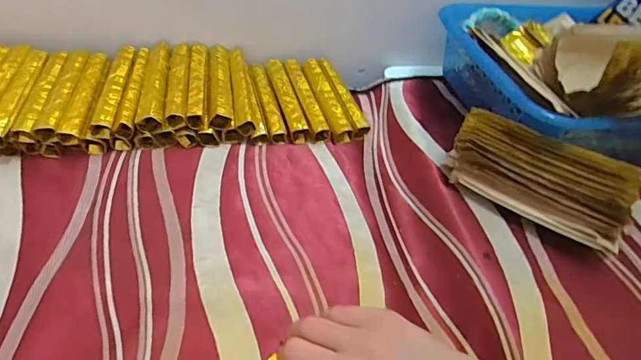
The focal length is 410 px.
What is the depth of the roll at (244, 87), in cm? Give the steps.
Opposite edges: (238, 48), (246, 136)
Actual span ~ 9.9 cm
Span in the image = sqrt((246 - 238)**2 + (136 - 48)**2) = 88 px
Depth = focal length * actual span / span in the image = 410 * 9.9 / 88 = 46.1 cm
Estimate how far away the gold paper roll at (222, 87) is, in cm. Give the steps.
Opposite edges: (221, 46), (221, 130)
Actual span ~ 9.4 cm
Span in the image = 130 - 46 = 84 px
Depth = focal length * actual span / span in the image = 410 * 9.4 / 84 = 45.9 cm
